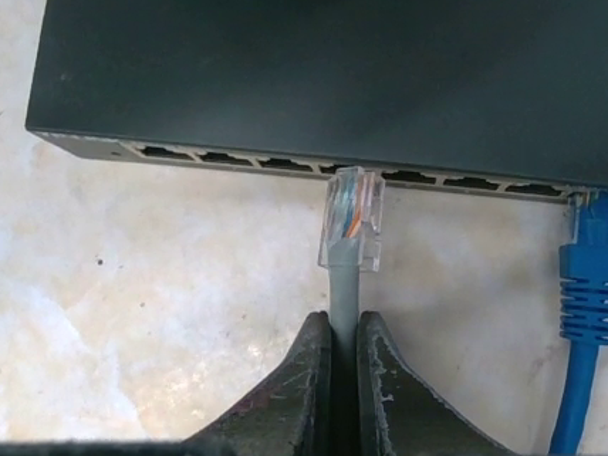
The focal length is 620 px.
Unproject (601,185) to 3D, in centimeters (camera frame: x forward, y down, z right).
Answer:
(12.3, -0.9, 6.2)

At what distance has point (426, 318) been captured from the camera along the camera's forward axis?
0.149 metres

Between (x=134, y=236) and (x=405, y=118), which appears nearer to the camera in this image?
(x=405, y=118)

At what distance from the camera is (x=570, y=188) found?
0.417 ft

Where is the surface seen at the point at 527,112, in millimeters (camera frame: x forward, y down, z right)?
(127, -24, 48)

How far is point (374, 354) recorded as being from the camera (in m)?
0.110

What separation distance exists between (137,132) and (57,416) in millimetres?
76

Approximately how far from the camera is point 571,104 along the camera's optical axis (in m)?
0.126

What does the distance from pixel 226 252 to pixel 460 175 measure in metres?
0.063

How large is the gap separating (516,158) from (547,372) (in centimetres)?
5.5

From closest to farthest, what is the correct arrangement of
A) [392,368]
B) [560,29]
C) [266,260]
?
[392,368] → [560,29] → [266,260]

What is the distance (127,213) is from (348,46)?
7.2cm

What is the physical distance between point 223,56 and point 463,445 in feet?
0.321

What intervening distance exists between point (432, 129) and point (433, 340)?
5.2cm

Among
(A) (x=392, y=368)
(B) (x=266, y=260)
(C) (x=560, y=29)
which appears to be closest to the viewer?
(A) (x=392, y=368)

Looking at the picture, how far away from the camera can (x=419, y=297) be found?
0.150 meters

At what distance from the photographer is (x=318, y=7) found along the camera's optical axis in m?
0.135

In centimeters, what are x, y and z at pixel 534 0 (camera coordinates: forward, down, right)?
(12.9, -4.9, 5.0)

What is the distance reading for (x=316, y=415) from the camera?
0.280ft

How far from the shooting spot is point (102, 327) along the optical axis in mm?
161

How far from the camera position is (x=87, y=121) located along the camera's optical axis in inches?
5.46

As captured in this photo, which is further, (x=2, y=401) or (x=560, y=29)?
(x=2, y=401)
